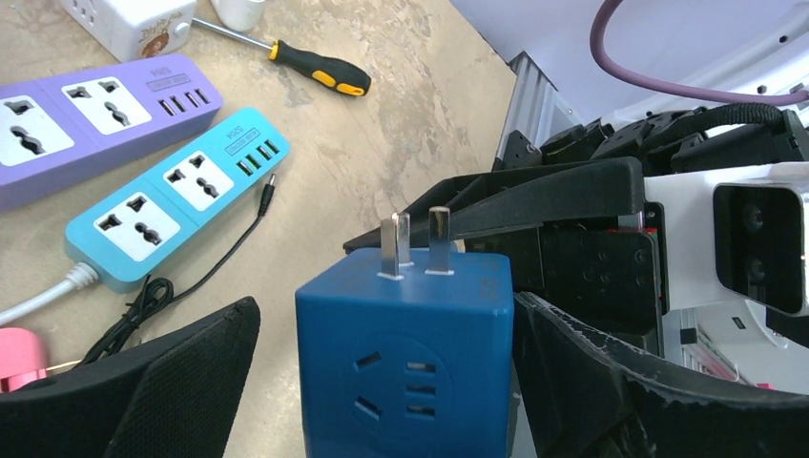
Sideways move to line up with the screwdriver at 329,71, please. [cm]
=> 7.0 left
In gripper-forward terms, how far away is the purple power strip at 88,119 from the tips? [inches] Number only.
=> 4.9
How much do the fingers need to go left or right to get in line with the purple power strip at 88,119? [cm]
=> 17.8 left
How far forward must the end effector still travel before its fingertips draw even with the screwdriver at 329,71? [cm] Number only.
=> 30.0
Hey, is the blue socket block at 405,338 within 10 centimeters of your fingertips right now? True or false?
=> true
